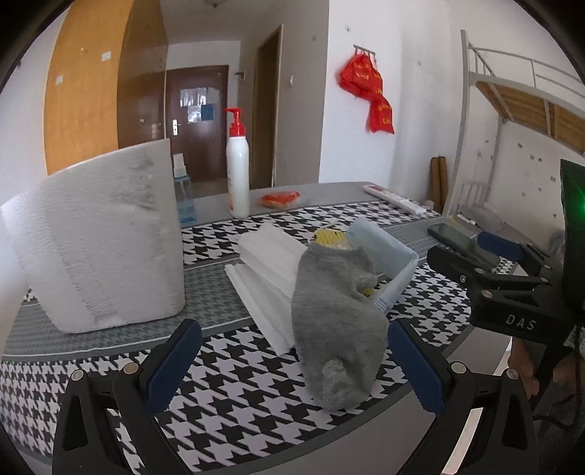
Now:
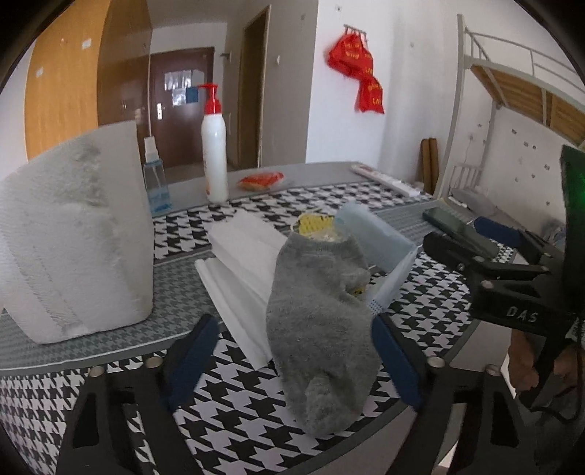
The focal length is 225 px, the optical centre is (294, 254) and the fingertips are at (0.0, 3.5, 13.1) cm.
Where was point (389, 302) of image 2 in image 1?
[393, 302]
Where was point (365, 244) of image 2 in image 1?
[373, 254]
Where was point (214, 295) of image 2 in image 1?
[242, 294]
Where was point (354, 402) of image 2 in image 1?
[363, 383]
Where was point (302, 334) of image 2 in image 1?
[320, 321]
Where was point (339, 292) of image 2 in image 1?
[351, 291]
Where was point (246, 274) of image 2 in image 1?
[272, 275]
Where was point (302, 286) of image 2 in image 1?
[320, 284]
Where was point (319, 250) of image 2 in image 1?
[334, 256]
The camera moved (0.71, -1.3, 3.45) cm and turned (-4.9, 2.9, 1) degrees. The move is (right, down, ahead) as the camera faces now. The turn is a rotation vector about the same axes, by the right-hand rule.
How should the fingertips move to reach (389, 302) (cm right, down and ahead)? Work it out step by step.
Match in image 1: (393, 302)
Lens distortion: small
Without the rotation = (393, 302) rotated by (4.9, -2.9, -1) degrees = (379, 280)
Parallax in y = 280 - 302 = -22 px
Pixels from centre = 280 - 254 = 26 px
Depth = (focal length * move down - pixels from centre * move ahead) / parallax = (225 * (-1.3) - 26 * 3.45) / (-22) = (-292.5 - 89.7) / (-22) = -382.2 / (-22) = 17.4 cm
Right of the camera: about 8.0 cm
Down from the camera: about 4.1 cm
Offset = (right, down, depth) - fingertips = (8.0, 4.1, 17.4) - (0.0, 3.5, 13.1) = (8.0, 0.6, 4.3) cm
Between the fingers? no
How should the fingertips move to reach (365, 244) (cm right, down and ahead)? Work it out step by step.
Match in image 1: (373, 254)
Lens distortion: small
Without the rotation = (373, 254) rotated by (4.9, -2.9, -1) degrees = (361, 234)
Parallax in y = 234 - 244 = -10 px
Pixels from centre = 234 - 254 = -20 px
Depth = (focal length * move down - pixels from centre * move ahead) / parallax = (225 * (-1.3) - (-20) * 3.45) / (-10) = (-292.5 - (-69)) / (-10) = -223.5 / (-10) = 22.4 cm
Right of the camera: about 7.3 cm
Down from the camera: about -1.0 cm
Offset = (right, down, depth) - fingertips = (7.3, -1.0, 22.4) - (0.0, 3.5, 13.1) = (7.3, -4.5, 9.3) cm
Between the fingers? no
